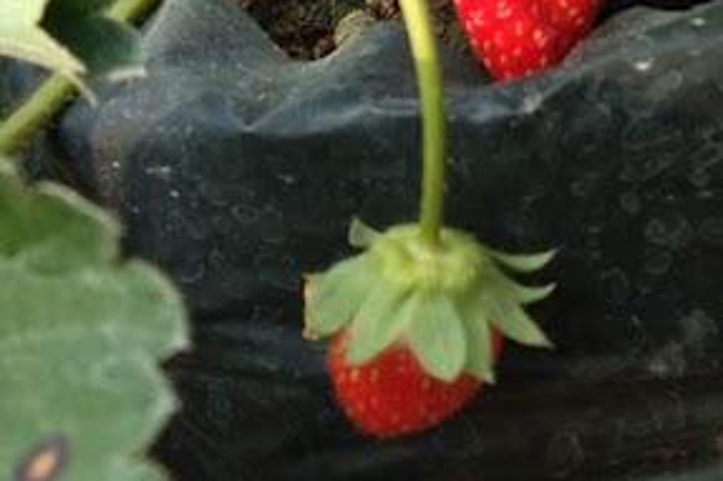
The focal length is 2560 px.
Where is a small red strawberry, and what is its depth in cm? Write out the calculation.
Location: (419, 323)
Opposite edges: (328, 371), (547, 253)
Size in pixels = √((547 - 328)² + (371 - 253)²) = 249 px
True size ≈ 3.4 cm
Distance from the camera = focal length × true size / size in pixels = 2560 × 3.4 / 249 = 35.0 cm
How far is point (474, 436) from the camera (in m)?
0.39
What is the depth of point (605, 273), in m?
0.37
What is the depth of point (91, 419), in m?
0.31
